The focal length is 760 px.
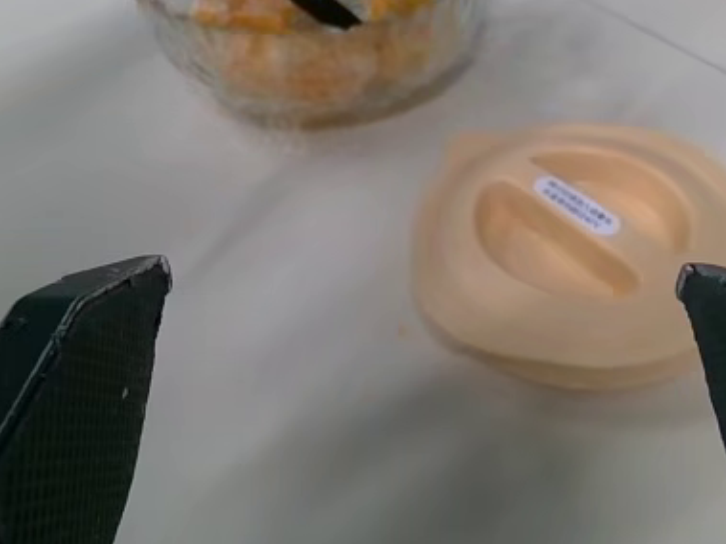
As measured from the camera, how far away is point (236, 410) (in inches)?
11.11

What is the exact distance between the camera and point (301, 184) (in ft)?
1.184

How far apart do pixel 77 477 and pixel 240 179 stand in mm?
305

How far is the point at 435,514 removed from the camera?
0.248m

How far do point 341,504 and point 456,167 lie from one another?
5.81 inches

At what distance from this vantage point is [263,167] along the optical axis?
37.2 cm

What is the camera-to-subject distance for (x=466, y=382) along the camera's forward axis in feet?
0.917

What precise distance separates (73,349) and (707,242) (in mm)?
266

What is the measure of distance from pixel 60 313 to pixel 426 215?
0.796 feet

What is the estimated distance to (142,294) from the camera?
0.302ft

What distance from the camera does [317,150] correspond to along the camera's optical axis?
1.239 ft

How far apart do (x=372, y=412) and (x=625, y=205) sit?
131mm

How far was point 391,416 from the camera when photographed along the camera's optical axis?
0.897ft

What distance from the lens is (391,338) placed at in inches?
11.69

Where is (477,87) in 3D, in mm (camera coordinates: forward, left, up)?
(403, -62, 99)

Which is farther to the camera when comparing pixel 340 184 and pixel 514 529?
pixel 340 184

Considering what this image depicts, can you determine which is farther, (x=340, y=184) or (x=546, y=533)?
(x=340, y=184)

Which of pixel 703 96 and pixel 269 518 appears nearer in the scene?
pixel 269 518

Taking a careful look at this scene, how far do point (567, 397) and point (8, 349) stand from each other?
23.1 cm

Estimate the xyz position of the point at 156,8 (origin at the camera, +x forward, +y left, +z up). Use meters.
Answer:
(0.351, 0.096, 0.123)

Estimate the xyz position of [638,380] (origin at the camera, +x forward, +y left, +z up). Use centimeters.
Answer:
(27.0, -9.8, -3.8)
